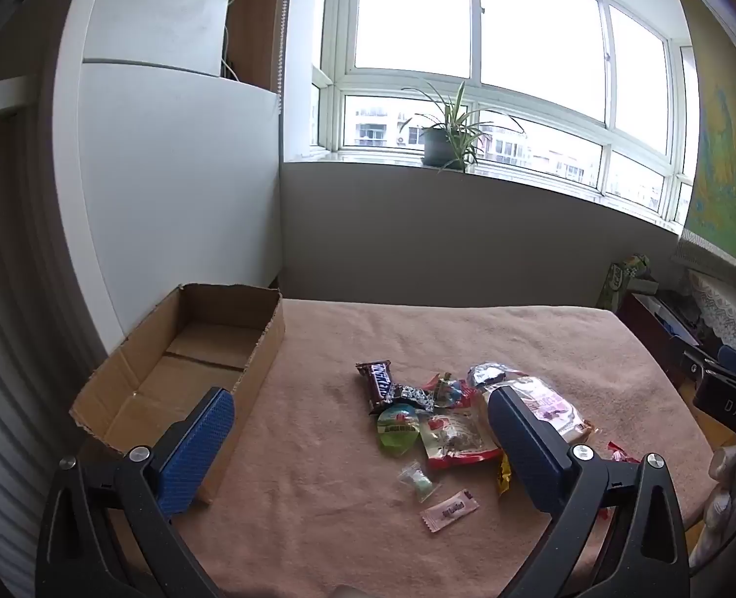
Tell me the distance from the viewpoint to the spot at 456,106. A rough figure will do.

71 centimetres

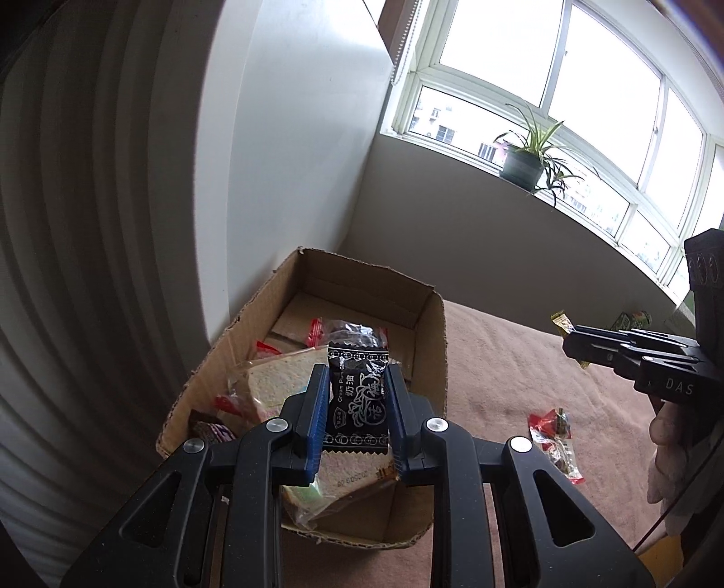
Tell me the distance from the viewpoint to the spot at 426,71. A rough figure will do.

100 centimetres

